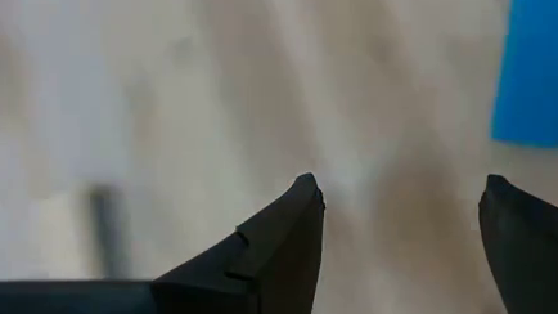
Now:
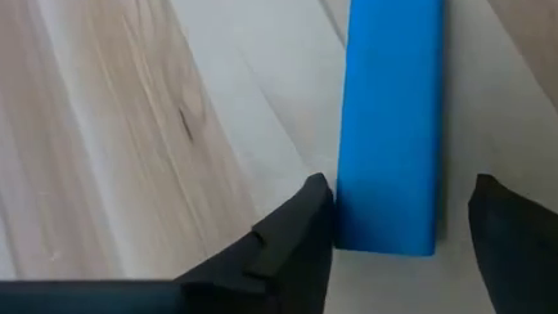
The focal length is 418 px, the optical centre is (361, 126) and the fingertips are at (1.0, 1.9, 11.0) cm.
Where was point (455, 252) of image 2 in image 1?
out of view
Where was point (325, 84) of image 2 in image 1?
[484, 28]
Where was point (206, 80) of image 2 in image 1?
[397, 18]
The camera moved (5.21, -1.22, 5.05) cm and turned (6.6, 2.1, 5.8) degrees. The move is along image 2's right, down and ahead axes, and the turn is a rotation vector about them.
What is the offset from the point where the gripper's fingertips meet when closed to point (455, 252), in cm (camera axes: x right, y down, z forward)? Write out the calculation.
In image 1: out of view, so can't triangulate
Depth ≈ 10.9 cm
Right of the camera = (x - centre x) * depth / focal length = (455 - 361) * 10.9 / 418 = 2.5 cm
Down from the camera = (y - centre y) * depth / focal length = (252 - 126) * 10.9 / 418 = 3.3 cm
Offset = (right, down, depth) - fingertips = (2.5, 3.3, 10.9) - (1.0, 1.9, 11.0) = (1.5, 1.4, -0.1) cm
Is that point where the fingertips would close? maybe
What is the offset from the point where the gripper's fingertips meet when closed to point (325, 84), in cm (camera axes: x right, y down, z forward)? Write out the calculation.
In image 1: (484, 28)
Lens distortion: small
With the camera's turn undone = (484, 28) rotated by (-6.6, -2.1, -5.8) degrees = (457, 68)
Disparity in x = 457 - 325 = 132 px
Pixels from centre = 457 - 361 = 96 px
Depth = (focal length * move right - pixels from centre * move ahead) / disparity = (418 * 5.21 - 96 * 5.05) / 132 = (2177.78 - 484.8) / 132 = 1692.98 / 132 = 12.8 cm
Right of the camera = (x - centre x) * depth / focal length = (325 - 361) * 12.8 / 418 = -1.1 cm
Down from the camera = (y - centre y) * depth / focal length = (84 - 126) * 12.8 / 418 = -1.3 cm
Offset = (right, down, depth) - fingertips = (-1.1, -1.3, 12.8) - (1.0, 1.9, 11.0) = (-2.1, -3.2, 1.8) cm
Is that point where the fingertips would close? no
